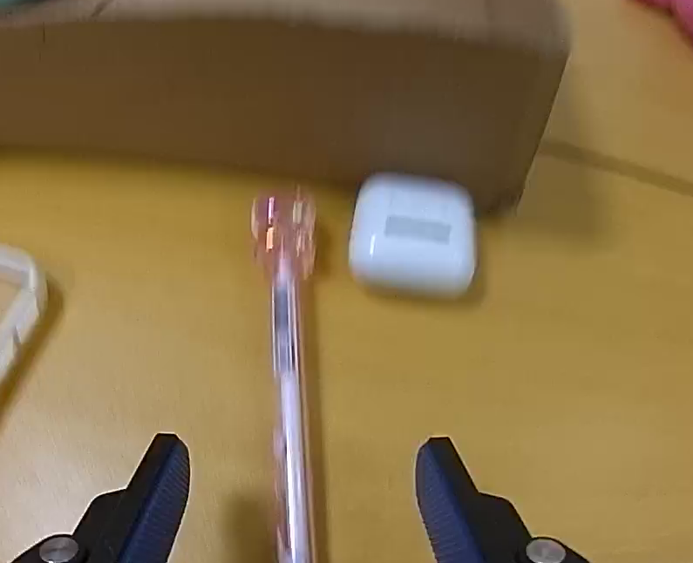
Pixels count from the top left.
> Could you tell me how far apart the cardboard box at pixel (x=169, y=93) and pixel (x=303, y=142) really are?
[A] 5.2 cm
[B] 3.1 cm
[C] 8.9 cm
A
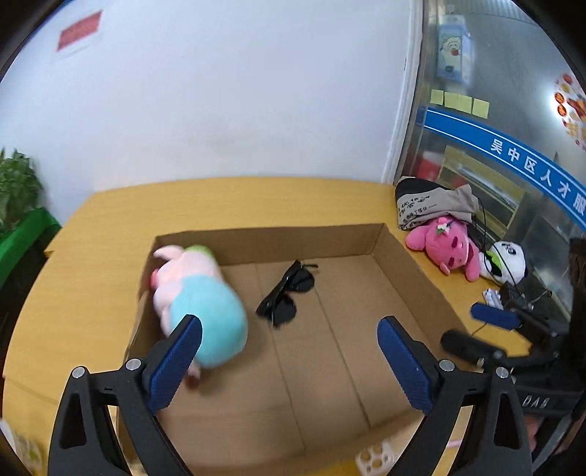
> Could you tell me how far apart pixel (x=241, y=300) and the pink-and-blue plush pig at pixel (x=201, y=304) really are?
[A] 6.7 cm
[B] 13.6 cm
B
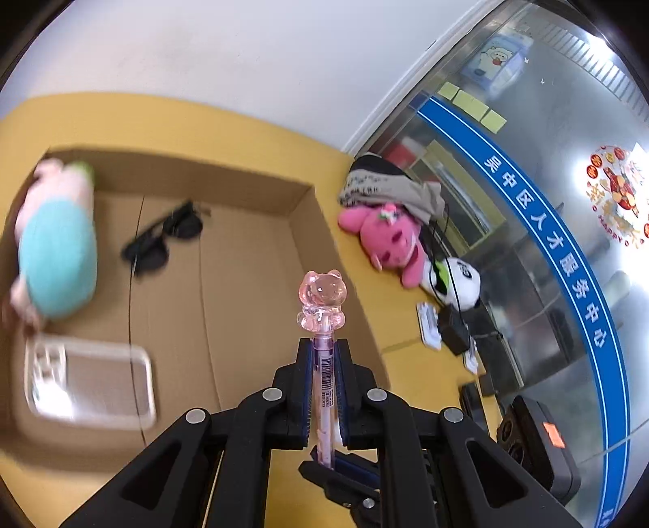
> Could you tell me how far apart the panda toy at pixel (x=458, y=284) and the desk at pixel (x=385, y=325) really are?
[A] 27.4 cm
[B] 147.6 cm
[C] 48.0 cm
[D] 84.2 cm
A
